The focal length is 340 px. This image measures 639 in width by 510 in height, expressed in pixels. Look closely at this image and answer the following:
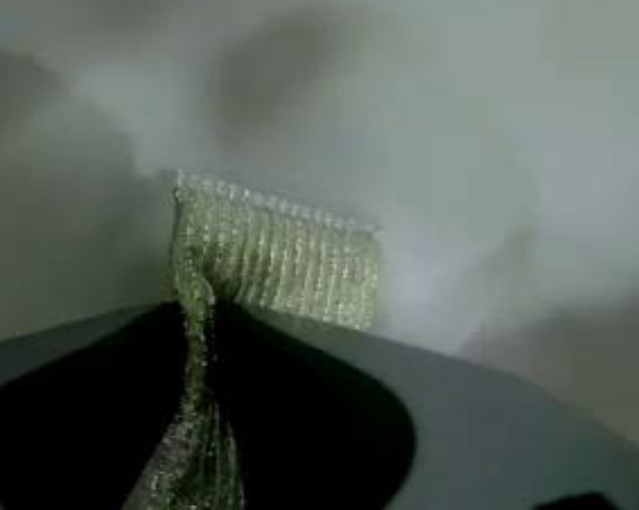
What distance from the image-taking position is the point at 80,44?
3.70 inches

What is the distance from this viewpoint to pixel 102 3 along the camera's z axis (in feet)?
0.299

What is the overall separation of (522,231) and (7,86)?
0.717 ft

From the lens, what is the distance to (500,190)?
0.155 meters

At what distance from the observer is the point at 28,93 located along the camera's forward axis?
8.7 cm

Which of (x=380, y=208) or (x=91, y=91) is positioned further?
(x=380, y=208)

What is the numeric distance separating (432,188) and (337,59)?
0.245ft

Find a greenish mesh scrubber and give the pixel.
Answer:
[274, 244]

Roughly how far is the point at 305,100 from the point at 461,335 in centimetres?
12.3

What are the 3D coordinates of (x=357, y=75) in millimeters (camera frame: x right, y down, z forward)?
(22, -83, 153)

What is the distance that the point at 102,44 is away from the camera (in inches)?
3.97

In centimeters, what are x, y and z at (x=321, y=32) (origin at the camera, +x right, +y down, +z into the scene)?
(0.7, -10.5, 14.5)

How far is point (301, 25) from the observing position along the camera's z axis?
0.464 ft

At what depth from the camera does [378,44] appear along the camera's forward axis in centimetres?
14.9

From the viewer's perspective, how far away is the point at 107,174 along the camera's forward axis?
4.82 inches

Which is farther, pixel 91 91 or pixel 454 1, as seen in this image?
pixel 454 1

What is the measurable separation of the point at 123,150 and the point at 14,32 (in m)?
0.067
